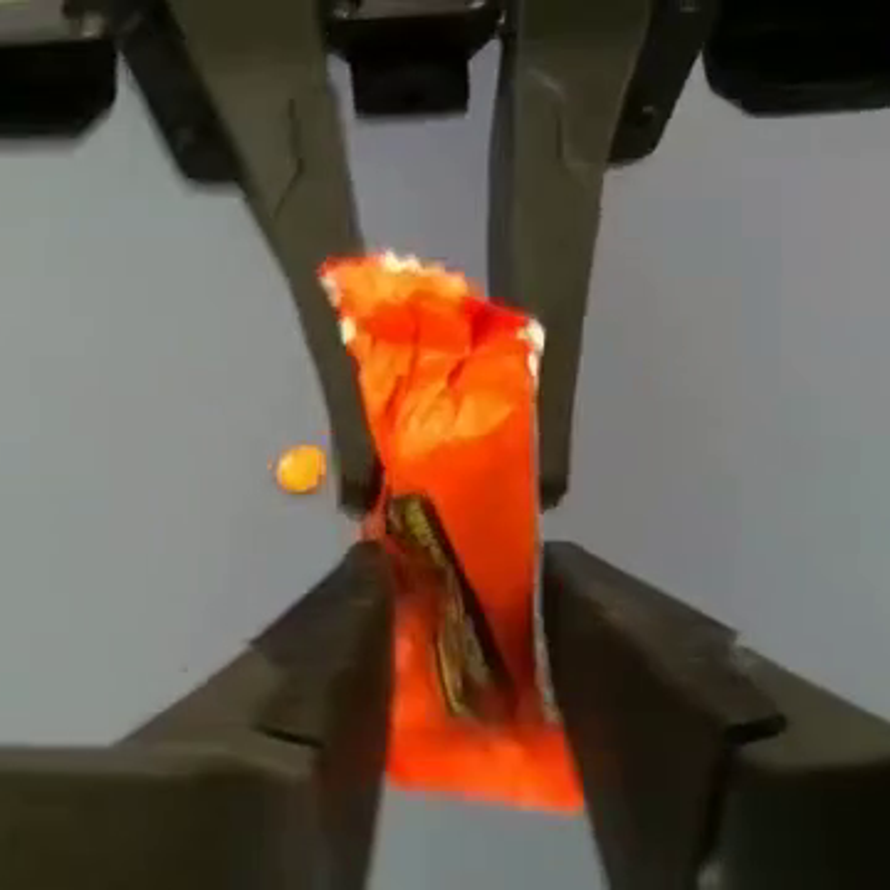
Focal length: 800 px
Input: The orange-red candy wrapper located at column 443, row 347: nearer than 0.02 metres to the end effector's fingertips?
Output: No
